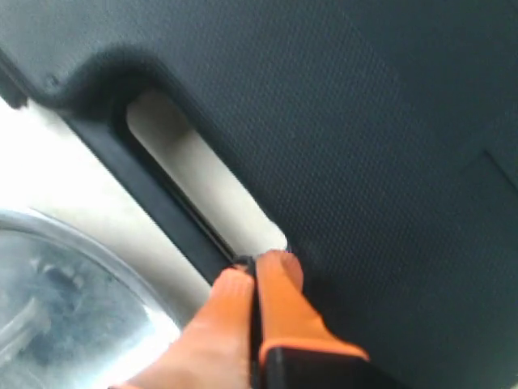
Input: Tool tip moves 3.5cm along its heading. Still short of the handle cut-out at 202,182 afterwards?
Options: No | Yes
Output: Yes
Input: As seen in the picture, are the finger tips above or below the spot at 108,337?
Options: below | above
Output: above
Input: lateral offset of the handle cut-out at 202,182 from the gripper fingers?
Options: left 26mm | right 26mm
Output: left 26mm
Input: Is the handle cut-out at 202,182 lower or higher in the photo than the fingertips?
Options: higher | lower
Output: higher
